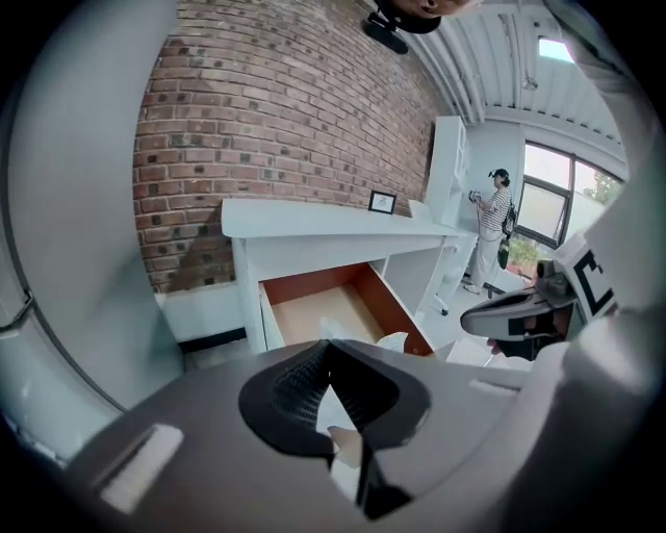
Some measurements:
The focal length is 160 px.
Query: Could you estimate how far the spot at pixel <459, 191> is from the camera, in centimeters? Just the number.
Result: 165.4
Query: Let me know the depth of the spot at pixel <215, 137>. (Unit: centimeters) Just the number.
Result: 41.8
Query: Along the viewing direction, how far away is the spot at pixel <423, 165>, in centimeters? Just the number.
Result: 137.0
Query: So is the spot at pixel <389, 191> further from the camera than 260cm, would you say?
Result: no
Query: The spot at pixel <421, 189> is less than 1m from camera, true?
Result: no
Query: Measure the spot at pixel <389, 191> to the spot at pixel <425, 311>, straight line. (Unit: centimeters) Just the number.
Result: 101.5
